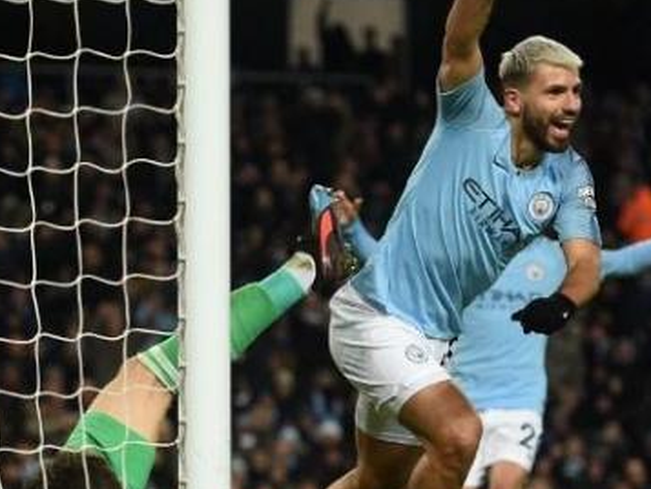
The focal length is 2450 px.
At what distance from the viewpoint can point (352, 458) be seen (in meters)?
19.3

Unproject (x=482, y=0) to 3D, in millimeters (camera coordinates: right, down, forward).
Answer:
(491, -763, 7725)

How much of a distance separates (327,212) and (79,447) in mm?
1460

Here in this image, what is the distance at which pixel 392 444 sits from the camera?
8.63 metres

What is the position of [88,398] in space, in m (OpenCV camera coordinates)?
(-1.73, 1.13, 17.87)

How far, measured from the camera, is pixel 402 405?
26.9 feet

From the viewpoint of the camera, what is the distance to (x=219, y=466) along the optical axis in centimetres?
729

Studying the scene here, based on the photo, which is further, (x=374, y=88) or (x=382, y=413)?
(x=374, y=88)

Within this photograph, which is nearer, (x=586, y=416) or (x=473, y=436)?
(x=473, y=436)

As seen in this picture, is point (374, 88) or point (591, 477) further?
point (374, 88)

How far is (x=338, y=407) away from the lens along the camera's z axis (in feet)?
65.1

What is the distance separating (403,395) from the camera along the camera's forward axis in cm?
818

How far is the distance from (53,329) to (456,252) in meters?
10.9

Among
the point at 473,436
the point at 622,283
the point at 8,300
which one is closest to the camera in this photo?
the point at 473,436

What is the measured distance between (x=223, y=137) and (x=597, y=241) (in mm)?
1914

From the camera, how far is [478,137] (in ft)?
27.6

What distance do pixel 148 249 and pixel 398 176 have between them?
294cm

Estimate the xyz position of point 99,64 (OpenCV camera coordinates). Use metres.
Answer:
(-2.13, -1.69, 23.08)

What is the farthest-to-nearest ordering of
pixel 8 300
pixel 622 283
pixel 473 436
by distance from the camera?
1. pixel 622 283
2. pixel 8 300
3. pixel 473 436

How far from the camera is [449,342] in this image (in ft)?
28.4

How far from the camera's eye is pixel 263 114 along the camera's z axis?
2270 cm

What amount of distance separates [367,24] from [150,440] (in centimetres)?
1873

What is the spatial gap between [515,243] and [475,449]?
81cm
